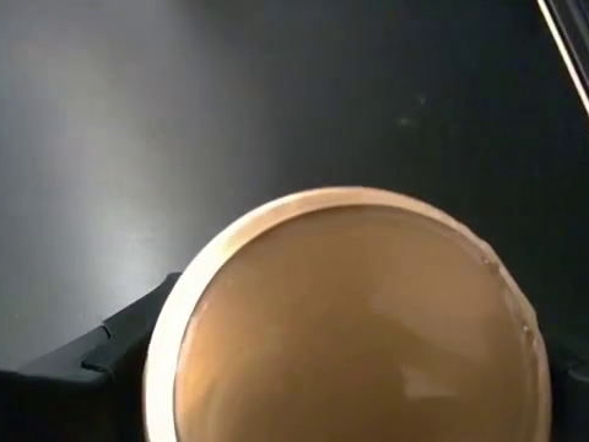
> Estimate the true distance between the surface at (182, 395) and the surface at (484, 316). Answer in millimeters.
Approx. 56 mm.
> Depth order question: does the surface at (484, 316) come after the surface at (178, 247) going away from the camera? Return a boolean.
False
> Of the two, the surface at (182, 395) and the surface at (23, 93), which one is farther back?
The surface at (23, 93).
> what is distance between the surface at (6, 98) and the surface at (178, 247)
Answer in millimeters.
Approx. 108 mm.
> Which of these two is further from the camera: the surface at (444, 377), the surface at (43, 101)?
The surface at (43, 101).
